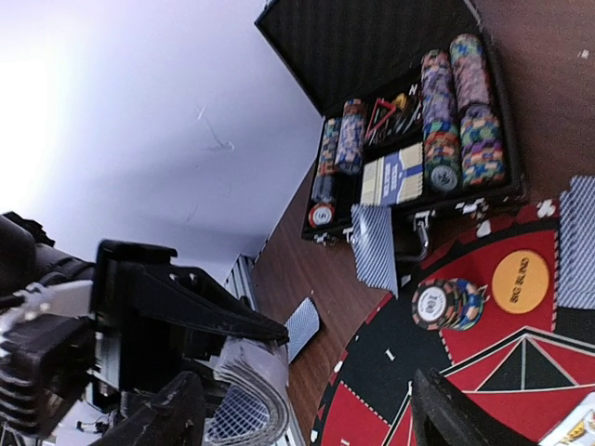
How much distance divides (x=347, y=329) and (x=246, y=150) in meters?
0.39

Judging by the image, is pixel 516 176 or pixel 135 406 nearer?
pixel 135 406

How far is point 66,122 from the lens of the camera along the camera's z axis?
0.45 metres

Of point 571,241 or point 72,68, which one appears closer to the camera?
point 571,241

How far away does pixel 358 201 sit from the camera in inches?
14.65

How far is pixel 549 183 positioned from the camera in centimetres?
20.1

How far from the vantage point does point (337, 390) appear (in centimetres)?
31.9

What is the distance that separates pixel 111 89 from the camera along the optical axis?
0.45 metres

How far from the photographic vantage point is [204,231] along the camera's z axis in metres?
0.65

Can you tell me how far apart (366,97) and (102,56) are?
44.4 cm

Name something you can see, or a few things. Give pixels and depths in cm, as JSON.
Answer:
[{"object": "open black case", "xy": [409, 56], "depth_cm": 35.4}, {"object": "deck", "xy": [246, 400], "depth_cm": 11.2}]

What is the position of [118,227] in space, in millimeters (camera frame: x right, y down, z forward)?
(-383, 15, 586)

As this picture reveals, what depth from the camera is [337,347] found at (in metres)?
0.35

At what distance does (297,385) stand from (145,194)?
0.45m

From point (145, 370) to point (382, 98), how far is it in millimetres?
406

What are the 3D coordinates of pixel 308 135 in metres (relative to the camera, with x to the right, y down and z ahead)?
(0.012, -0.166, 0.604)

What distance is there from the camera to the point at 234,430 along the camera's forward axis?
0.342 feet

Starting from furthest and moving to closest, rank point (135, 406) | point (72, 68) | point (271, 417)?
point (72, 68) → point (135, 406) → point (271, 417)
